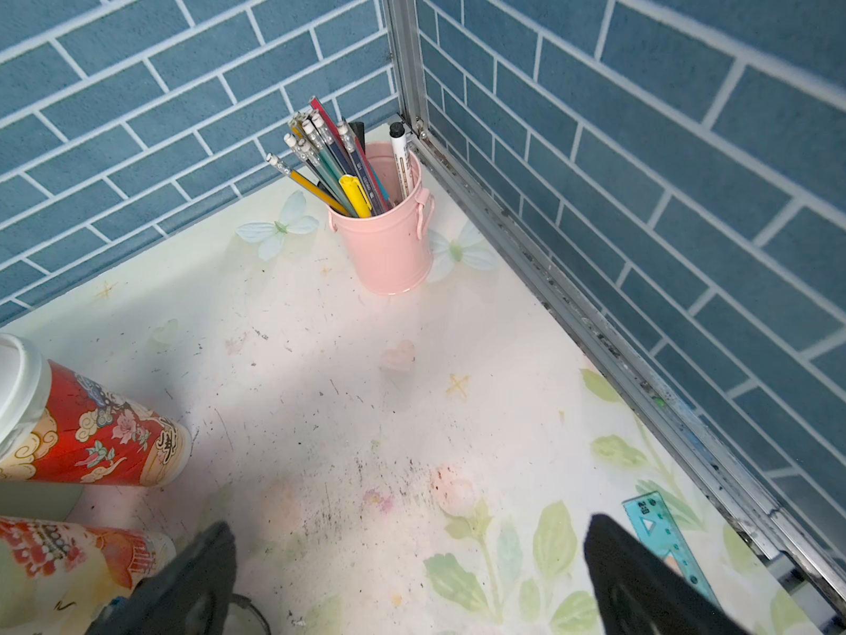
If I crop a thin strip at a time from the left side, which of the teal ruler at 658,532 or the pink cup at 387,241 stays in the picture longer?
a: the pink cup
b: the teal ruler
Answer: b
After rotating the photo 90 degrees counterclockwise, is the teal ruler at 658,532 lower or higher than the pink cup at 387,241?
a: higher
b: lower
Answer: a
